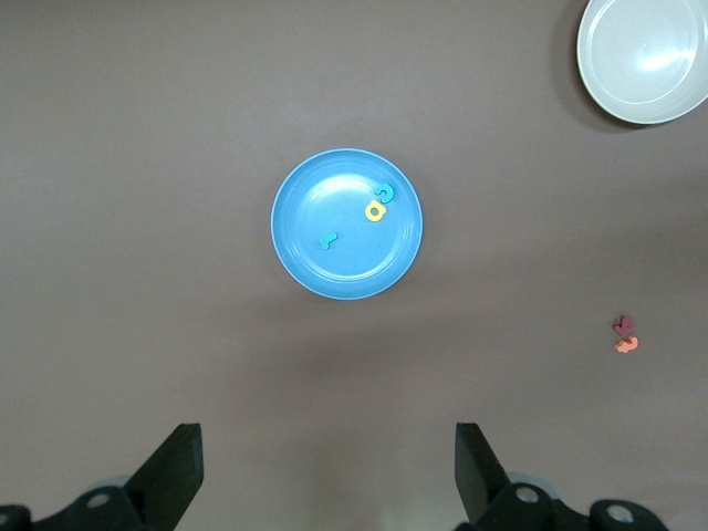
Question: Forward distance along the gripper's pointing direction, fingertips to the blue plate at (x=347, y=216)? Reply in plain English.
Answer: 41.9 cm.

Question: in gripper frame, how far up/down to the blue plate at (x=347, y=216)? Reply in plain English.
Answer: Shift 9.8 cm up.

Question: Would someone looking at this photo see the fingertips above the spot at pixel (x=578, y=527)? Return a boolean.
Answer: True.

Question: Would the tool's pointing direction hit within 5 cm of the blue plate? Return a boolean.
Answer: false

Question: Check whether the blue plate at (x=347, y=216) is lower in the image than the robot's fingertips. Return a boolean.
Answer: False.

